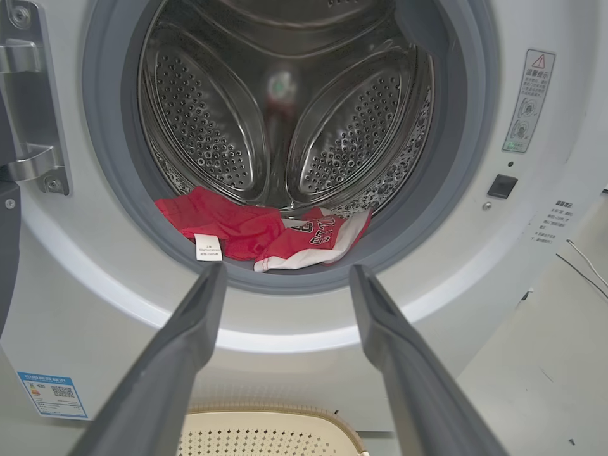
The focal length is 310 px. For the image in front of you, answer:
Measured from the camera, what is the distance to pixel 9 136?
0.578 feet

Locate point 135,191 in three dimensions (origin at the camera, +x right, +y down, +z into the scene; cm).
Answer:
(-13.8, -2.9, 24.4)

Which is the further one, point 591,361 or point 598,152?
point 591,361

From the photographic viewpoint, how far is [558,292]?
1.041 meters

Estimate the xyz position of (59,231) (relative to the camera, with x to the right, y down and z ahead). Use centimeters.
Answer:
(-20.9, 0.3, 25.2)

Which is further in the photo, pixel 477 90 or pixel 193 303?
pixel 477 90

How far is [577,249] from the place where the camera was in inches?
52.85

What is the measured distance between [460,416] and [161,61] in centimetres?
57.9

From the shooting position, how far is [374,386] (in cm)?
40.2

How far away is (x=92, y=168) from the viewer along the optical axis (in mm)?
231

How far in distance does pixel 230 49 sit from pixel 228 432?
1.754 ft

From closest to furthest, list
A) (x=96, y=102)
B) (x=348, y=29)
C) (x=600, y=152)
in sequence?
(x=96, y=102) → (x=600, y=152) → (x=348, y=29)

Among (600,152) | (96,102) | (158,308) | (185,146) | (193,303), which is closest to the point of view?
(193,303)

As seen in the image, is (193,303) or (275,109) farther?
(275,109)

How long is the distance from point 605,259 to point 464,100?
1.620m

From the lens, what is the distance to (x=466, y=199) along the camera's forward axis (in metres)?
0.281

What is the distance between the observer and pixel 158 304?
1.016ft

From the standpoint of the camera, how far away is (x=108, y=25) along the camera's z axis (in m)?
0.182

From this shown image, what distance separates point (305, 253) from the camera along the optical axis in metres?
0.321

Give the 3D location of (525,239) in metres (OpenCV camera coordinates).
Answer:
(0.205, 0.011, 0.288)

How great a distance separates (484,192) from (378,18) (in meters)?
0.338

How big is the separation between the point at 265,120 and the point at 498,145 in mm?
377

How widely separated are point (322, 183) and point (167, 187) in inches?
13.81
